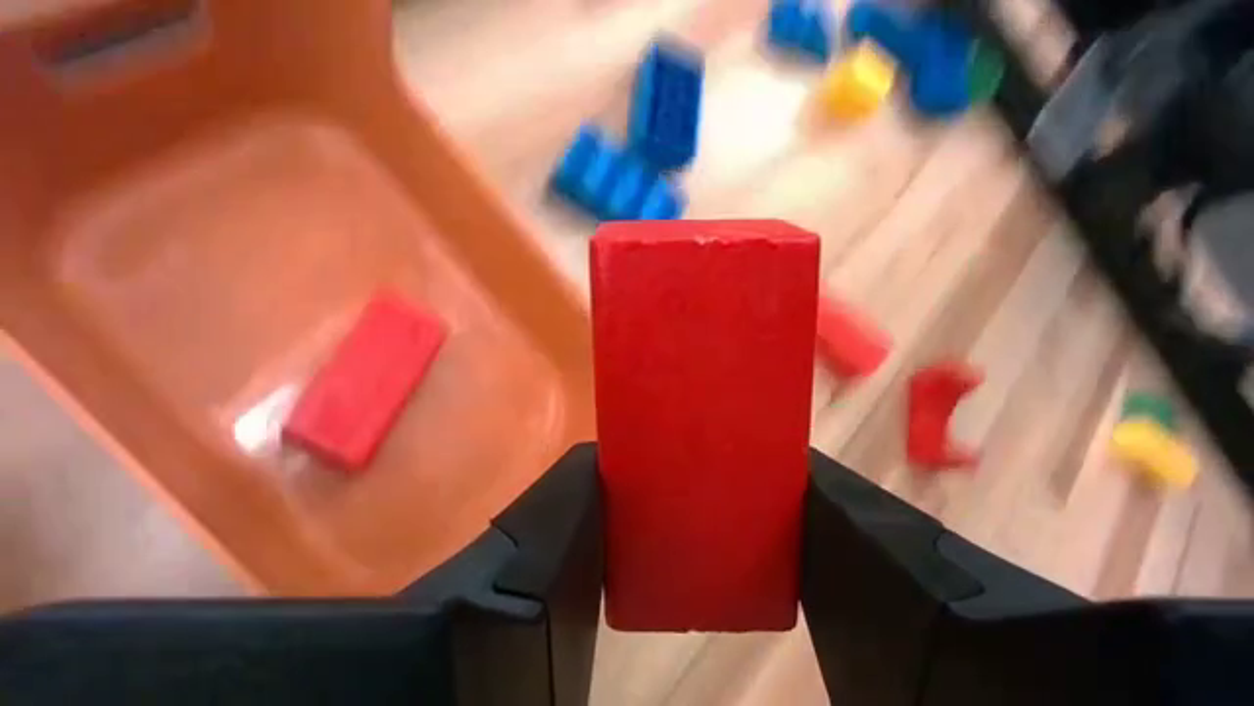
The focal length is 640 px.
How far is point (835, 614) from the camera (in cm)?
7.7
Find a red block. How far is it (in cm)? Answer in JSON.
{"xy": [704, 420], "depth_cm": 8.7}
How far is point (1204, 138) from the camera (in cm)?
43.9
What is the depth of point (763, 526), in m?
0.090
